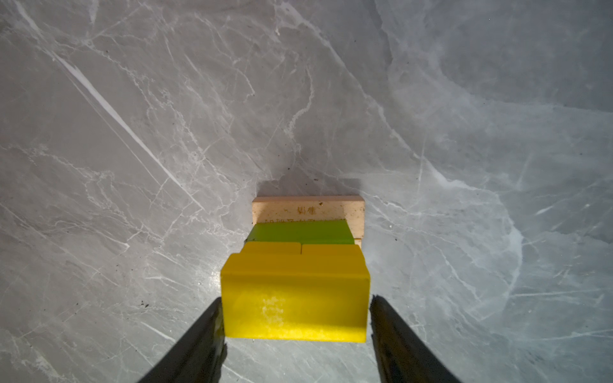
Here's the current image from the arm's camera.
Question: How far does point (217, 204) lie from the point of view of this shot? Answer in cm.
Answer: 16.0

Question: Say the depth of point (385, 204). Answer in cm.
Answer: 15.4

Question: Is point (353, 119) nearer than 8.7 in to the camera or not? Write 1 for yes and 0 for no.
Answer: 1

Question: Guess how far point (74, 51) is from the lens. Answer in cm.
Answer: 14.3

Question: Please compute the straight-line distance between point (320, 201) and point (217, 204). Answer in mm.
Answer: 77

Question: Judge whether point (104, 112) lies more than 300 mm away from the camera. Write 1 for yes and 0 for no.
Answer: 0

